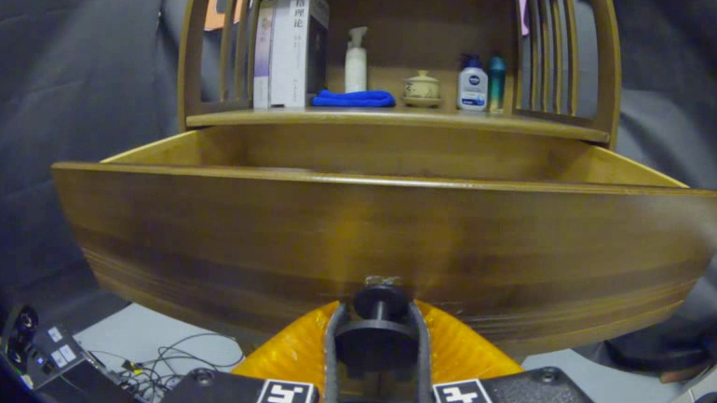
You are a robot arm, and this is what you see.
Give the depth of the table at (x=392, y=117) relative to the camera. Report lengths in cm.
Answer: 30.2 cm
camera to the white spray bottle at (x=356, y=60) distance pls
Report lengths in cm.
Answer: 54.7 cm
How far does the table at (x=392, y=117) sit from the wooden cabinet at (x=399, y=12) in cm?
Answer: 44.1 cm
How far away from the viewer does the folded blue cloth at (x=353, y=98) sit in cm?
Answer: 48.7 cm
